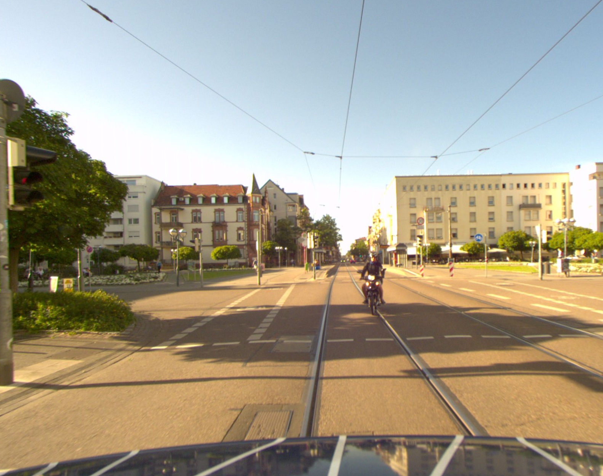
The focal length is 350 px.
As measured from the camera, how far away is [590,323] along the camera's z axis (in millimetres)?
7162

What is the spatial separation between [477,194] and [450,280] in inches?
2216

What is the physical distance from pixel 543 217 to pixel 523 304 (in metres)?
71.7

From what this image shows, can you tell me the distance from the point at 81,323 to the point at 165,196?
7594 cm

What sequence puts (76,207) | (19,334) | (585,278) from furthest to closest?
(585,278), (76,207), (19,334)

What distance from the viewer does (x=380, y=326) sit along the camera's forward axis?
26.2ft

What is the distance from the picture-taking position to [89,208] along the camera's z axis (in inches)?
446

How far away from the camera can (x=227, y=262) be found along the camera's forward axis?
75506mm

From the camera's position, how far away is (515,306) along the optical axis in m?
9.85

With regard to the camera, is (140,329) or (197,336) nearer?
(197,336)

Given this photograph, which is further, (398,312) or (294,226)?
(294,226)

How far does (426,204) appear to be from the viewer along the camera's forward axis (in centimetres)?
7029

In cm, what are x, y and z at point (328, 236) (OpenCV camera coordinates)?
(604, -20, 7120)

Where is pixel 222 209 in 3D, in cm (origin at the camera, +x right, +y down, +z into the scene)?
(-1614, -576, 7640)

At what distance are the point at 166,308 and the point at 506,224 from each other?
72.6 metres

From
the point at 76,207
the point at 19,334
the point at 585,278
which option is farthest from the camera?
the point at 585,278

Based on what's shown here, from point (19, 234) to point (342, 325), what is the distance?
29.0 ft

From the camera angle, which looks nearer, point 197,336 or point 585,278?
point 197,336

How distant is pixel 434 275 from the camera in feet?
89.4

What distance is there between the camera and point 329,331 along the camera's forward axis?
7.73m

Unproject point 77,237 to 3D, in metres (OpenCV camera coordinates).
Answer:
(-6.52, 0.02, 11.19)

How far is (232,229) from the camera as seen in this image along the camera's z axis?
75.8 m

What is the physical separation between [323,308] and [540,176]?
76.1m
